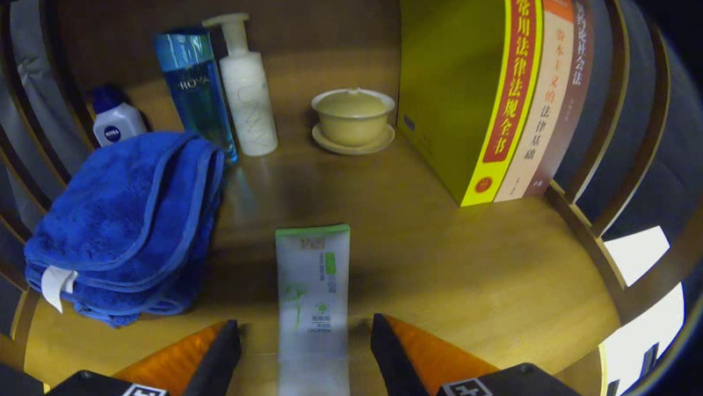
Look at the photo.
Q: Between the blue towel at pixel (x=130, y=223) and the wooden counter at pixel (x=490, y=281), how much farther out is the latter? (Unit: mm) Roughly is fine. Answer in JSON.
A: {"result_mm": 46}
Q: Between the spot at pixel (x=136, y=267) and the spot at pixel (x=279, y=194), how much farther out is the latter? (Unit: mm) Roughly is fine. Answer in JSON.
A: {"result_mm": 131}
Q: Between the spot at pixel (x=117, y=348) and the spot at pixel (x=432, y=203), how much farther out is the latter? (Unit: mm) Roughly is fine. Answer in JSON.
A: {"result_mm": 136}
